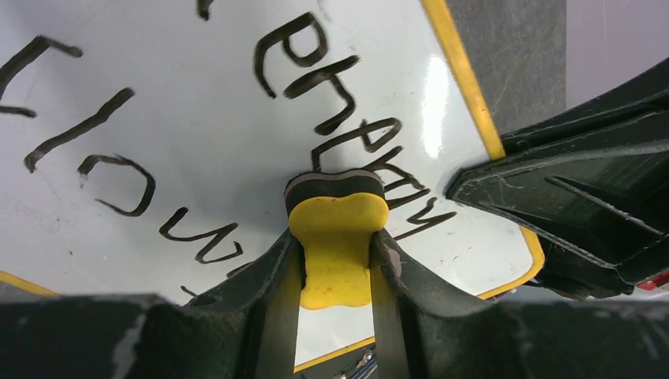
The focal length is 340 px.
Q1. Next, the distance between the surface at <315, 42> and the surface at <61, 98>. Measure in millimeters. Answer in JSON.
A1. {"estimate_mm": 88}

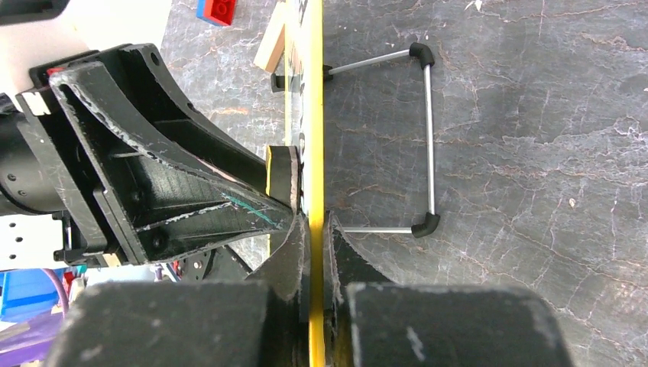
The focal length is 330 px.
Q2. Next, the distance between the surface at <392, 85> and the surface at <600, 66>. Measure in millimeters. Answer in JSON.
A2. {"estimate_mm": 142}

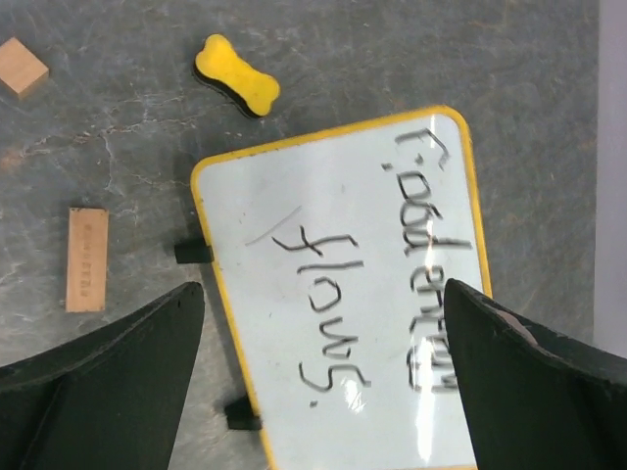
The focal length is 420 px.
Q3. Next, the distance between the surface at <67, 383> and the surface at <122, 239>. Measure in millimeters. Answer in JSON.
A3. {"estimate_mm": 280}

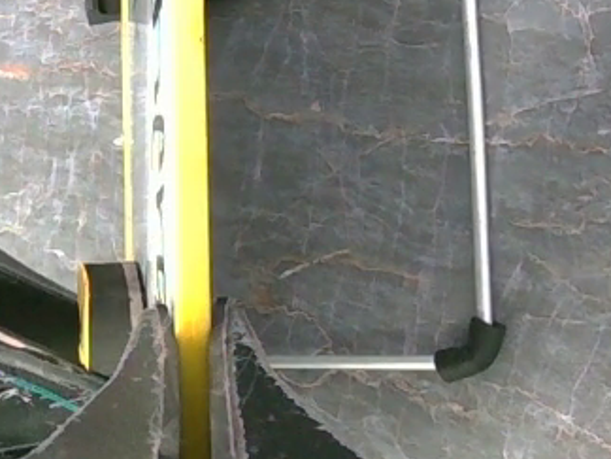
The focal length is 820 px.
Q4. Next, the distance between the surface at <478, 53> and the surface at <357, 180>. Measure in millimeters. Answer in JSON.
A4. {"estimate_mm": 60}

